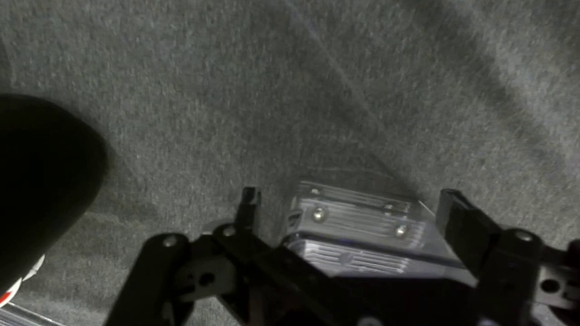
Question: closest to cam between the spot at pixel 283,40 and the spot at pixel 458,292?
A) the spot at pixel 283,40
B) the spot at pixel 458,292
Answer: B

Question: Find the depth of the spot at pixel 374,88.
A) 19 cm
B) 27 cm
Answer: A

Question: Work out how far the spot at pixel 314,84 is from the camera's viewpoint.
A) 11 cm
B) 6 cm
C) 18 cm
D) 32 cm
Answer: C

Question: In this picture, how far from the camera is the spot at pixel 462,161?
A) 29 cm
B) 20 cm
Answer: B

